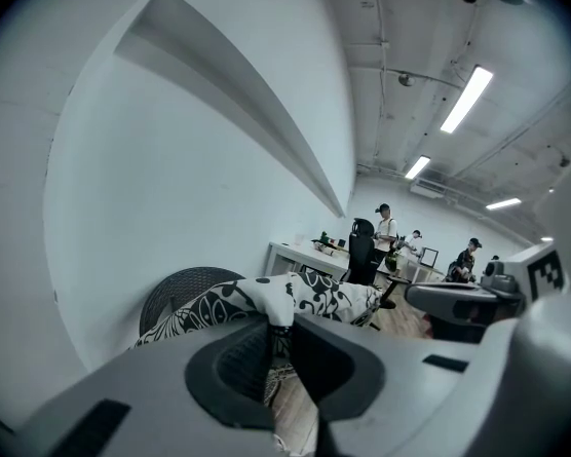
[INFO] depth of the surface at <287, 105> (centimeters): 65.5
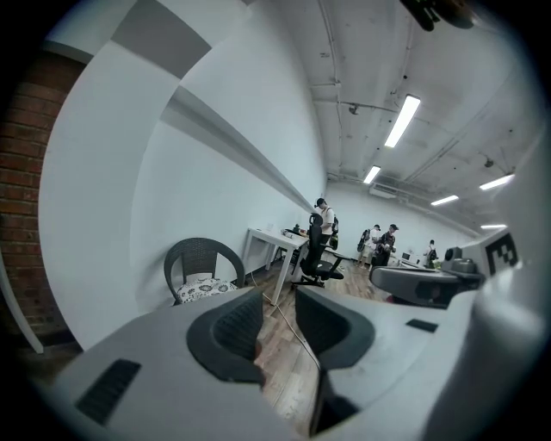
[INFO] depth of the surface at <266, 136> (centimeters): 107.8
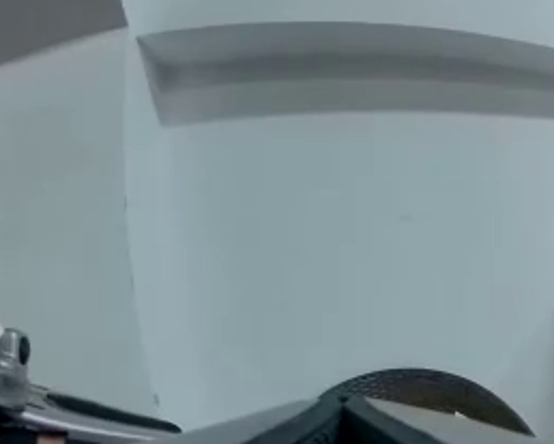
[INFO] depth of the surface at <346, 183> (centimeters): 79.7
